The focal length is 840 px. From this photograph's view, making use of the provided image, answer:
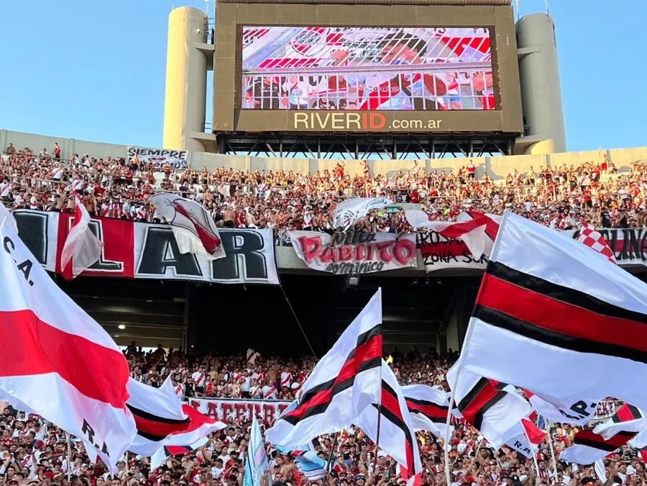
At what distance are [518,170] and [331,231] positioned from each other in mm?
13825

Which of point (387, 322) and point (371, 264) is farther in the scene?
point (387, 322)

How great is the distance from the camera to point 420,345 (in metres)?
36.7

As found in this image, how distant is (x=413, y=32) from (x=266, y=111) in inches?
317

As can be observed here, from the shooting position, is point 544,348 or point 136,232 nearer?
point 544,348

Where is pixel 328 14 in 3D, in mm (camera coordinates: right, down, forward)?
(254, -10785, 39660)

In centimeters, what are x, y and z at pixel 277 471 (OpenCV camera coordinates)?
(-74, 361, 1332)

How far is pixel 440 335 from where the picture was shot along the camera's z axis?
36049mm

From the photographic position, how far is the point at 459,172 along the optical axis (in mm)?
35994

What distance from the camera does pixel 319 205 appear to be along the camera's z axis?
98.4 feet

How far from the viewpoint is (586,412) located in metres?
8.17

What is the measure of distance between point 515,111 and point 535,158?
2803mm

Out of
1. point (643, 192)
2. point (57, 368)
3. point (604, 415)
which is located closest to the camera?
point (57, 368)

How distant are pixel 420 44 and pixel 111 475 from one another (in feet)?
104

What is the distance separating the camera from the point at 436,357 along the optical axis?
98.3 feet

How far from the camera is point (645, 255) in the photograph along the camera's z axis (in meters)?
25.9

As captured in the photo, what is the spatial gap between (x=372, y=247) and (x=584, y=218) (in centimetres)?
754

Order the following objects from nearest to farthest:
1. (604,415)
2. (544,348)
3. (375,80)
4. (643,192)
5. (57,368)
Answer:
1. (544,348)
2. (57,368)
3. (604,415)
4. (643,192)
5. (375,80)

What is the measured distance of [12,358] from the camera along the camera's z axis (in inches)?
299

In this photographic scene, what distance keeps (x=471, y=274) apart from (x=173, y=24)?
21.7 meters

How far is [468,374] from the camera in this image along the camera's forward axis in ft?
36.3

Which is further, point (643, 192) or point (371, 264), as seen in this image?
point (643, 192)

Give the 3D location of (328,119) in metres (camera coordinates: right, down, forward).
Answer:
(0.24, -5.62, 38.19)
